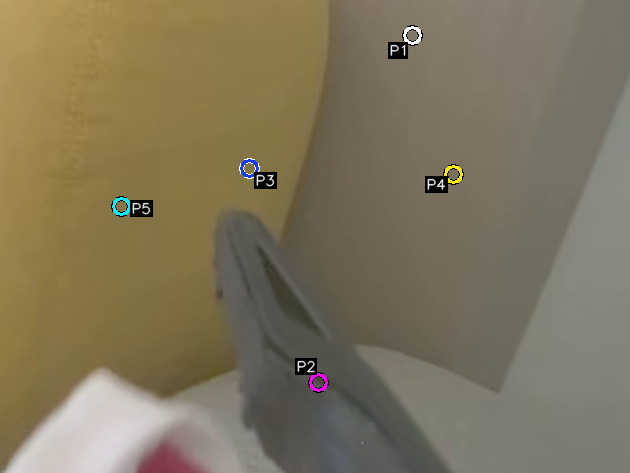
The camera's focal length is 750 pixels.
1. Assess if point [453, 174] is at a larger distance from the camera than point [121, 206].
yes
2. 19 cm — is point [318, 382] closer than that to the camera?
yes
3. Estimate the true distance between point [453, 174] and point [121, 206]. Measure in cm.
28.3 cm
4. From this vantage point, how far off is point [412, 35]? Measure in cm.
63.7 cm
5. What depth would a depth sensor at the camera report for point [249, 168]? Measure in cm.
58.9 cm
